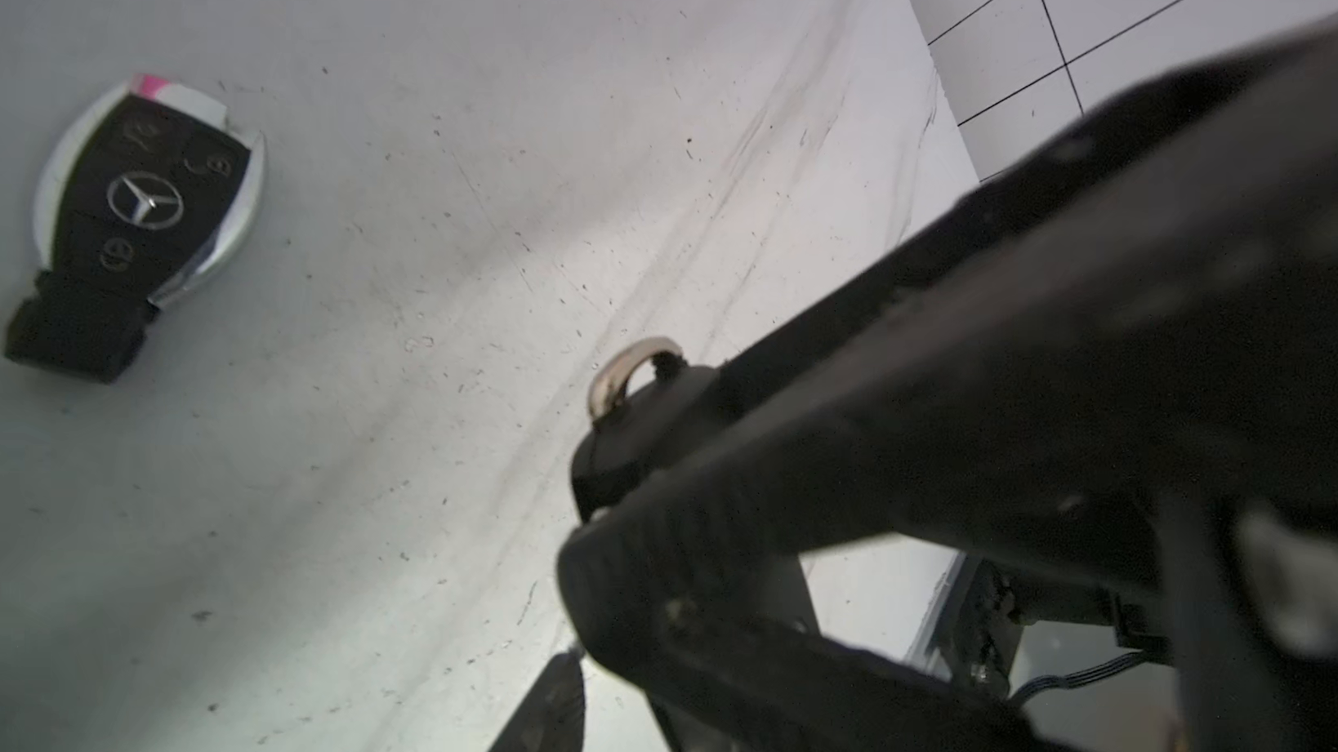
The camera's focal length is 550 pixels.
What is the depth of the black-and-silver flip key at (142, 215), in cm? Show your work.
Real size ≈ 7.3 cm
Edges: (102, 381), (175, 83)
Size in the image = √((175 − 102)² + (381 − 83)²) = 307 px
Depth = focal length × real size ÷ size in the image = 550 × 7.3 ÷ 307 = 13.1 cm
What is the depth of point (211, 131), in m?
0.14
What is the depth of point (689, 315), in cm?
25.5
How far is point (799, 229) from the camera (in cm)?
32.7
